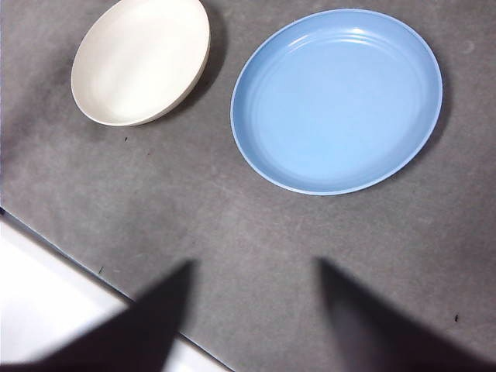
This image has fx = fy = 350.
What does the blue plate at column 336, row 101 measure across? Use a full sentence. Width-wise, the blue plate at column 336, row 101 comes in at 19.9 centimeters.
Say the depth of the white plate at column 140, row 60. Use a full sentence. The white plate at column 140, row 60 sits 46.3 centimeters from the camera.
Give me the range from the camera to the blue plate at column 336, row 101. Use a full sentence. The distance between the lens and the blue plate at column 336, row 101 is 35.9 centimeters.
